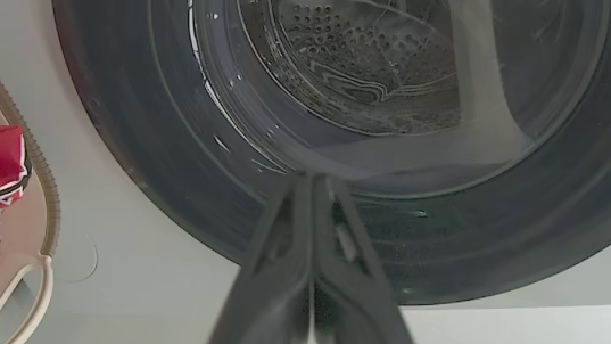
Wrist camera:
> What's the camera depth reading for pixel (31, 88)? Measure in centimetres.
45cm from the camera.
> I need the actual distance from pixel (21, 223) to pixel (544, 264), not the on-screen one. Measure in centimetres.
Roughly 40cm.
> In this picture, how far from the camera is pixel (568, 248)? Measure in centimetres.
Approximately 40cm.
